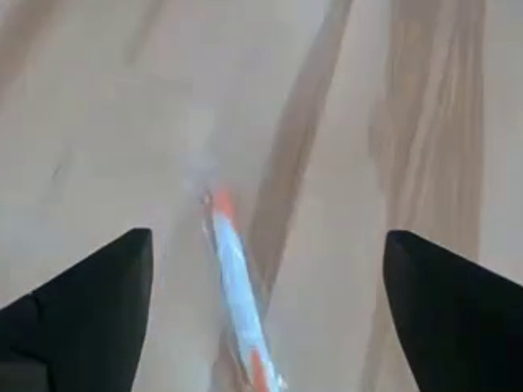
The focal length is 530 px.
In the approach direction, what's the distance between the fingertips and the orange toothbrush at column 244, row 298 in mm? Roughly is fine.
68 mm
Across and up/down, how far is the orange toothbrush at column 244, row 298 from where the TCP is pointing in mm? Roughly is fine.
left 2 mm, down 59 mm
